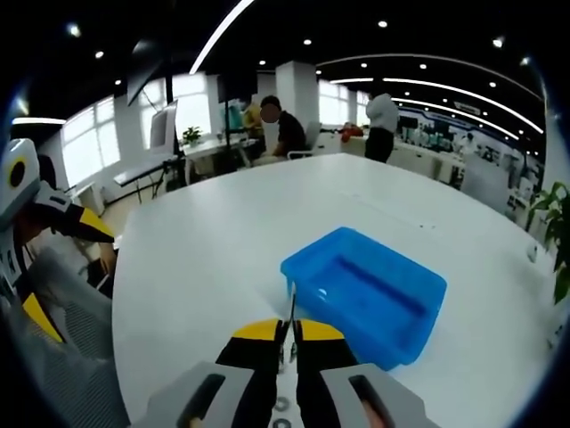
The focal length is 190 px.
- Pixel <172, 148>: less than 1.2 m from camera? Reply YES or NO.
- YES
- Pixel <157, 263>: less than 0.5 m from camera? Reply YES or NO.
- YES
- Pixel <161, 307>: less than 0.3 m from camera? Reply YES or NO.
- YES
